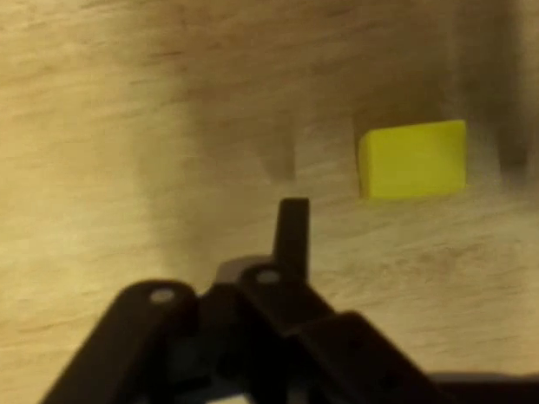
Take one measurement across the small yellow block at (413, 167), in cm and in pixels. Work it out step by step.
Physical size: about 1.9 cm
Edge pixels: (410, 126), (416, 196)
Apparent size = sqrt((416 - 410)^2 + (196 - 126)^2) = 70 px
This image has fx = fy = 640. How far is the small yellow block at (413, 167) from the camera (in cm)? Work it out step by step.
Depth = focal length * physical size / apparent size = 640 * 1.9 / 70 = 17.4 cm
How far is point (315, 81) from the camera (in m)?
0.179
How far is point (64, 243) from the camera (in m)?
0.192
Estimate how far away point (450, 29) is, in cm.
17.7
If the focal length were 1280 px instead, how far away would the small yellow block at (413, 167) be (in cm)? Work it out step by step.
Depth = focal length * physical size / apparent size = 1280 * 1.9 / 70 = 34.7 cm
